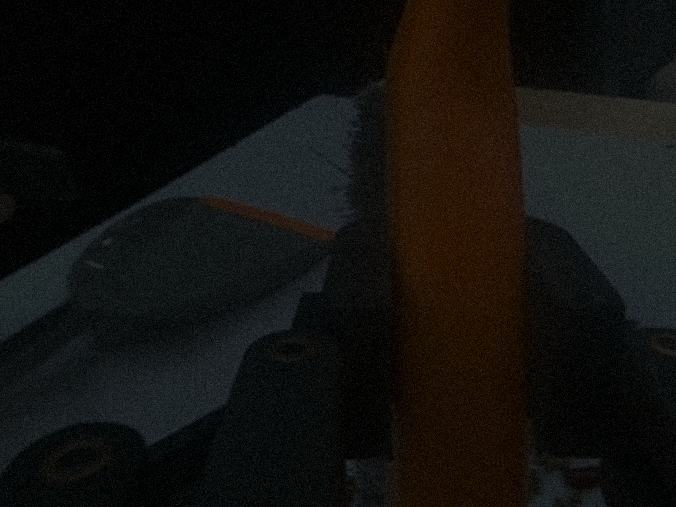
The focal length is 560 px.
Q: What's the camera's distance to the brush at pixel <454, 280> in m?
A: 0.077
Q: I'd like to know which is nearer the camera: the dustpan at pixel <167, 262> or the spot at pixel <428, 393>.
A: spot at pixel <428, 393>
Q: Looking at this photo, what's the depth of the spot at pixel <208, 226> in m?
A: 0.465
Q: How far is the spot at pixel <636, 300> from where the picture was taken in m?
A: 0.268
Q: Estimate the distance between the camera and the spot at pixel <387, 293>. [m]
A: 0.076
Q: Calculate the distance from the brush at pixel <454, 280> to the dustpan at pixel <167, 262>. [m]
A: 0.393
